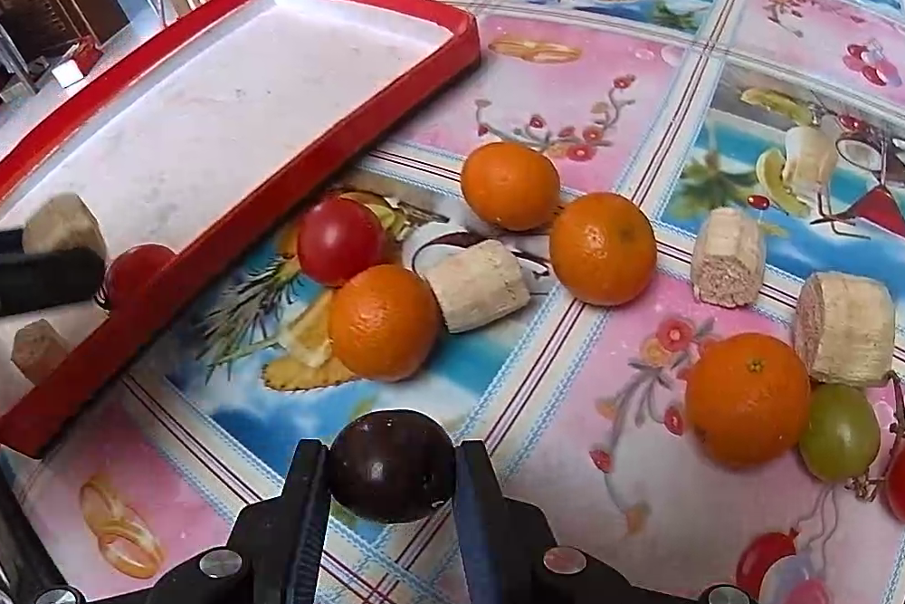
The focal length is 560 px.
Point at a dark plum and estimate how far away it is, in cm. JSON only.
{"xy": [391, 476], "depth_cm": 10.7}
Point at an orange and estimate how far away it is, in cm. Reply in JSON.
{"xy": [746, 399], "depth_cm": 11.6}
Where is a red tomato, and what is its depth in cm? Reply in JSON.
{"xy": [138, 271], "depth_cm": 20.4}
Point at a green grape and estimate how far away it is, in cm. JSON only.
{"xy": [839, 431], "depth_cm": 10.9}
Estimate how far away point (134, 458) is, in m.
0.188
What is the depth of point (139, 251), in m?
0.210
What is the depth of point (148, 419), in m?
0.196
